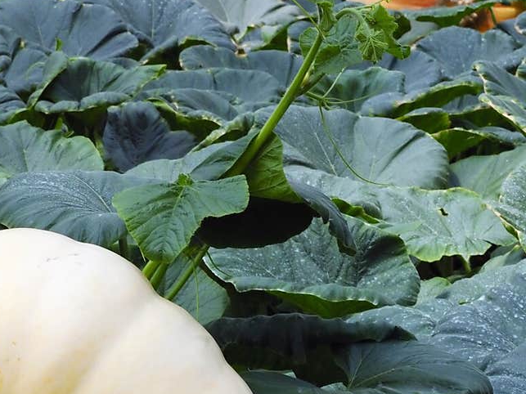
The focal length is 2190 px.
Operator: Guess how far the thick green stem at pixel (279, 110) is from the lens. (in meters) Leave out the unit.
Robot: 2.862
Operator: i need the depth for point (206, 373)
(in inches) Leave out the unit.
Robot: 111.4
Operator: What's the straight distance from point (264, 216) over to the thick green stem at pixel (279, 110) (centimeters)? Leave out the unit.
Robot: 19.9
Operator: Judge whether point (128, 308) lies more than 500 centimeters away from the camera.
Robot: No.
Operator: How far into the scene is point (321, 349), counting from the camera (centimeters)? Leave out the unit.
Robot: 316.2
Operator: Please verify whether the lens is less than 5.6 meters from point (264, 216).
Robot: Yes.
